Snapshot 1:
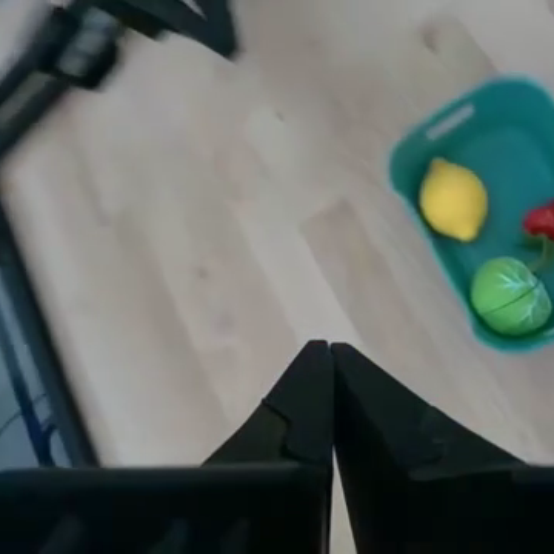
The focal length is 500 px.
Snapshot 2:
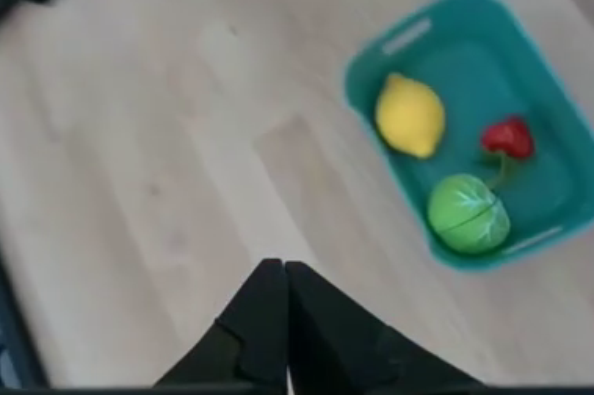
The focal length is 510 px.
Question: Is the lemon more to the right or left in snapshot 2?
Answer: right

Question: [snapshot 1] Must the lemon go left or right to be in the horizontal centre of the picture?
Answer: left

